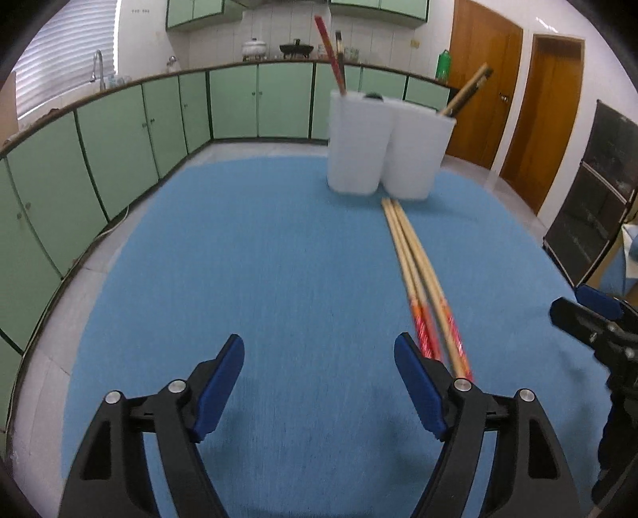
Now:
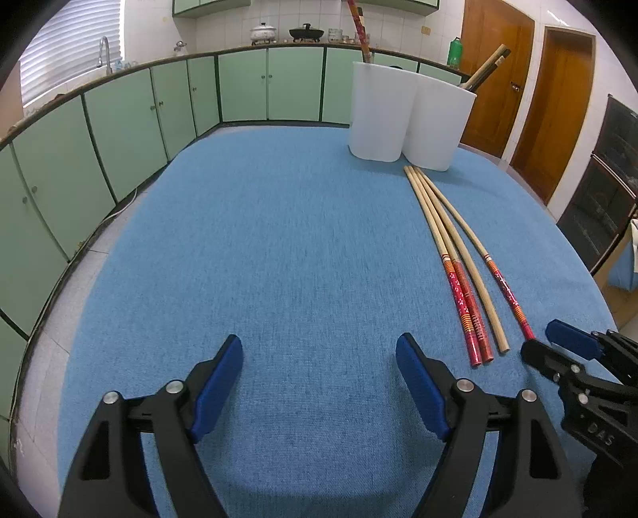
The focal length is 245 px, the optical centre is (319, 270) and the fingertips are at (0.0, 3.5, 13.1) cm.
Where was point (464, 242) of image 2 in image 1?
[435, 281]
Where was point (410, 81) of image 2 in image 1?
[387, 112]
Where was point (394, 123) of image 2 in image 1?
[371, 156]
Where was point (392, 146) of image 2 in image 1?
[369, 178]
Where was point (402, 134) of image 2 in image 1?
[379, 166]
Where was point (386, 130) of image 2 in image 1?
[363, 163]
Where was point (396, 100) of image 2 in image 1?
[373, 132]
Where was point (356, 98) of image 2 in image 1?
[332, 131]
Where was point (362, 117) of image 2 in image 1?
[338, 151]
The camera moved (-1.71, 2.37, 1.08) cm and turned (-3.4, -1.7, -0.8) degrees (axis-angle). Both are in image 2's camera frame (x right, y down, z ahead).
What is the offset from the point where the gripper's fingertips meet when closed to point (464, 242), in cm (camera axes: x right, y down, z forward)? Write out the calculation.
Same point in image 1: (435, 281)
Lens distortion: too large to triangulate
Estimated depth ≈ 18.8 cm
Right of the camera ≈ 12.9 cm
Down from the camera ≈ -2.6 cm
From the fingertips = (right, down, depth) − fingertips = (12.9, -2.6, 18.8) − (0.0, 3.5, 13.1) = (12.9, -6.1, 5.7) cm
Is that point where the fingertips would close? no
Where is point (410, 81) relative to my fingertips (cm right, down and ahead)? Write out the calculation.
Same point in image 1: (387, 112)
Lens distortion: too large to triangulate
Estimated depth ≈ 18.9 cm
Right of the camera ≈ 9.8 cm
Down from the camera ≈ -20.2 cm
From the fingertips = (right, down, depth) − fingertips = (9.8, -20.2, 18.9) − (0.0, 3.5, 13.1) = (9.8, -23.7, 5.8) cm
Is that point where the fingertips would close? no
